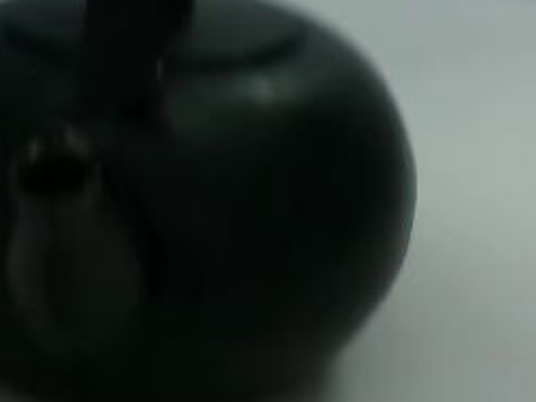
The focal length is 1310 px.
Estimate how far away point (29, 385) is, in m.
0.307
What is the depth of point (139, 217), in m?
0.266
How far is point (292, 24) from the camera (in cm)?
31.6
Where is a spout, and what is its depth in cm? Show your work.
Position in the image: (74, 269)
Endpoints: (7, 270), (123, 225)
Size in the image = √((123 − 7)² + (270 − 225)²) = 124 px
Real size ≈ 2.3 cm
Depth = focal length × real size ÷ size in the image = 1310 × 2.3 ÷ 124 = 24.3 cm
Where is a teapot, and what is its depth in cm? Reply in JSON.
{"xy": [141, 176], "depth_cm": 26.9}
